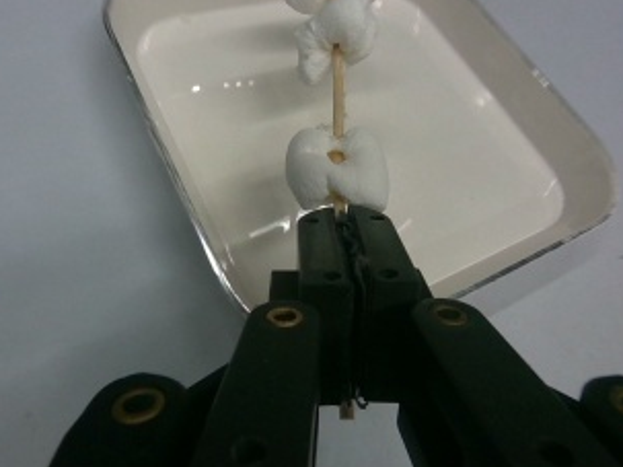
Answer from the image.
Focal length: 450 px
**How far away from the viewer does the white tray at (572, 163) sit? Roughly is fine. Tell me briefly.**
Looking through the camera, the white tray at (572, 163) is about 17 centimetres away.

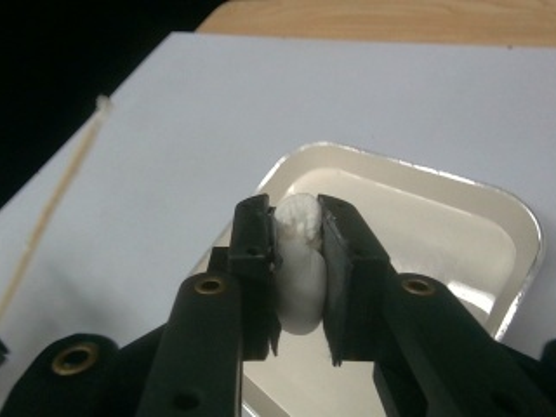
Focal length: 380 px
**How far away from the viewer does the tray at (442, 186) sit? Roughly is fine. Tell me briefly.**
Looking through the camera, the tray at (442, 186) is about 20 centimetres away.

